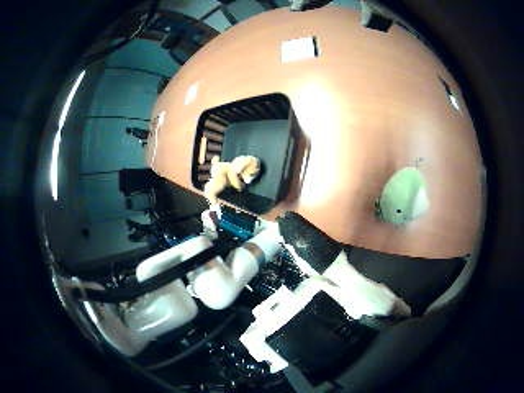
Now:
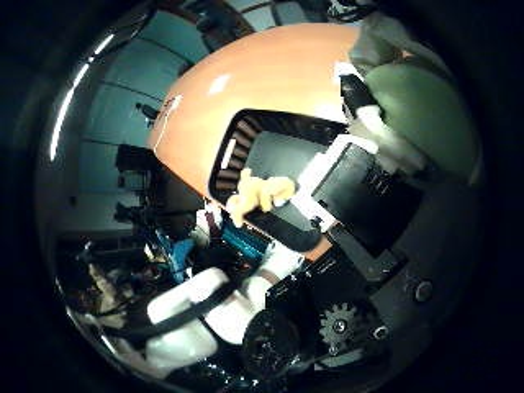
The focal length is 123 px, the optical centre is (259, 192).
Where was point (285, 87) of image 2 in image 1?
[243, 80]
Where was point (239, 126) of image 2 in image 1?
[207, 125]
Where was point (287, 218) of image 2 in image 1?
[261, 193]
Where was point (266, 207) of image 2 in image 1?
[236, 184]
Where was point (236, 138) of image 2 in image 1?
[207, 135]
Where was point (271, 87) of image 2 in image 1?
[231, 84]
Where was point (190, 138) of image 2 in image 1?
[178, 146]
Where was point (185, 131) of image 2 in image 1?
[173, 141]
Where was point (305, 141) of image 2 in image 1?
[264, 121]
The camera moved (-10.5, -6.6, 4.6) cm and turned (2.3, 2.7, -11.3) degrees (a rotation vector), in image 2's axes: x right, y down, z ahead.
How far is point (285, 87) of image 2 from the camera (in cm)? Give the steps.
Same point in image 1: (243, 80)
Lens distortion: too large to triangulate
Depth ≈ 41.1 cm
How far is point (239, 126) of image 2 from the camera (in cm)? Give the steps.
Same point in image 1: (207, 125)
Lens distortion: too large to triangulate
Depth ≈ 39.1 cm
